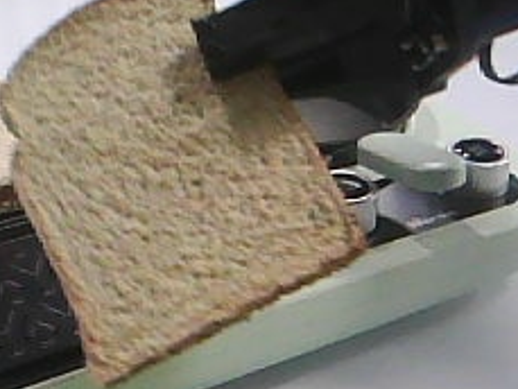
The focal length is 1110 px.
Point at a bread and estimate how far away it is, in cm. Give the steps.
Location: (179, 197)
Opposite edges: (38, 227), (286, 97)
Size in pixels = √((286 − 38)² + (227 − 97)²) = 280 px
True size ≈ 9.6 cm
Depth = focal length × true size ÷ size in pixels = 1110 × 9.6 ÷ 280 = 38.1 cm
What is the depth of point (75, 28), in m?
0.400
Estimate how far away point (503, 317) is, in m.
0.567
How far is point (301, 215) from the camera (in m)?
0.369
